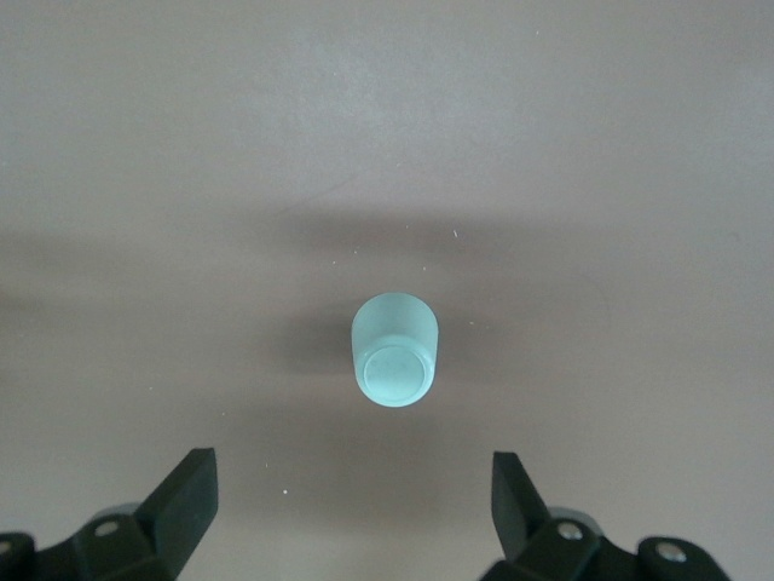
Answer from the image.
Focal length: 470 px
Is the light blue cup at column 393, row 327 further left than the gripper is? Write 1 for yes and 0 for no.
0
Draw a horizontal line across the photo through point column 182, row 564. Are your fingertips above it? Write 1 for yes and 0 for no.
1
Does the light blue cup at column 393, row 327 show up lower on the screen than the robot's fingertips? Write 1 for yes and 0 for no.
0
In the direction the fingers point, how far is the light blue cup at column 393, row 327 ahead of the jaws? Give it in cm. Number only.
18.2
